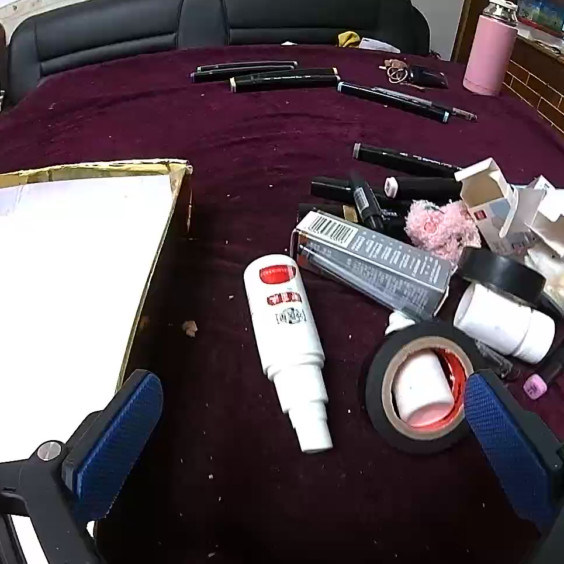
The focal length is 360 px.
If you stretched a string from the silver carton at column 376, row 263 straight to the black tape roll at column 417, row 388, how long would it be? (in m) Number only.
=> 0.073
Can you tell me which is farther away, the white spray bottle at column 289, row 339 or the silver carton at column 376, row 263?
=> silver carton
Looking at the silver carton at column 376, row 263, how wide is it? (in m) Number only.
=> 0.037
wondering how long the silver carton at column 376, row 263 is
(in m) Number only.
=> 0.093
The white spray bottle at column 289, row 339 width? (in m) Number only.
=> 0.028
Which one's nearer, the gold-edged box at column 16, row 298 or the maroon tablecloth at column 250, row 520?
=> maroon tablecloth
